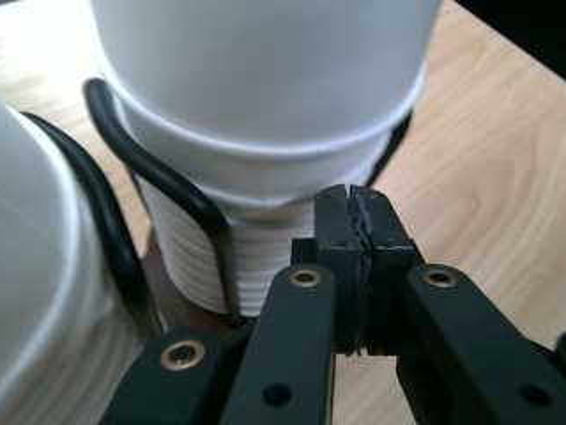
Of pixel <427, 139> and pixel <259, 156>, the one sitting further away is pixel <427, 139>.
Depth comparison of pixel <149, 262> and pixel <36, 77>: the farther is pixel <36, 77>.
The scene depth at pixel <273, 34> is 72 millimeters.
